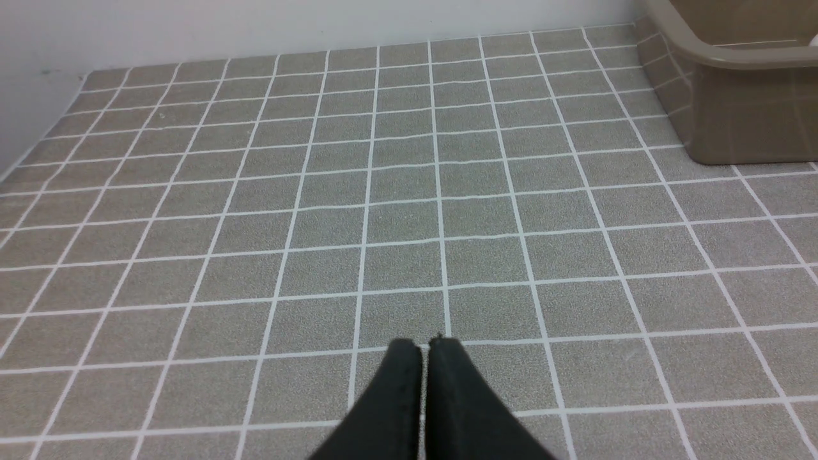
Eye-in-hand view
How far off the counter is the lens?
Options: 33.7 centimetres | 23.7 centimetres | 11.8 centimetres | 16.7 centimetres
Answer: 23.7 centimetres
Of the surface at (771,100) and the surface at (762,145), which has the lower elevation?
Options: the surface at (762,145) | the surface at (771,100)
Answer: the surface at (762,145)
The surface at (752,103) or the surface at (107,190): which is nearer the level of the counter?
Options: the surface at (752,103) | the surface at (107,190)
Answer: the surface at (107,190)
